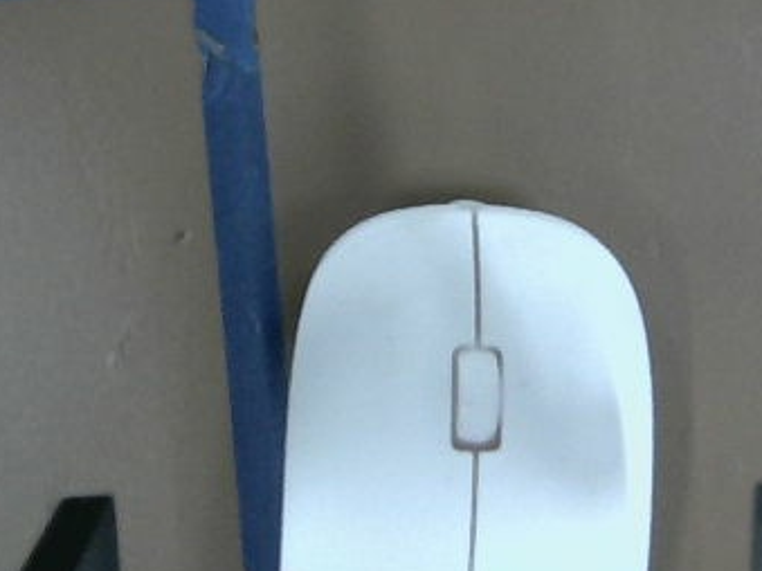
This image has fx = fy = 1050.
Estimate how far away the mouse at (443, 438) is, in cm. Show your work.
Actual size ≈ 5.9 cm
Edges: (285, 434), (652, 445)
Size in pixels = √((652 - 285)² + (445 - 434)²) = 367 px
Distance from the camera = focal length × actual size / size in pixels = 1050 × 5.9 / 367 = 16.9 cm
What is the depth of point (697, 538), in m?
0.189
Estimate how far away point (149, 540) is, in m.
0.185
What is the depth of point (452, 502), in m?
0.168
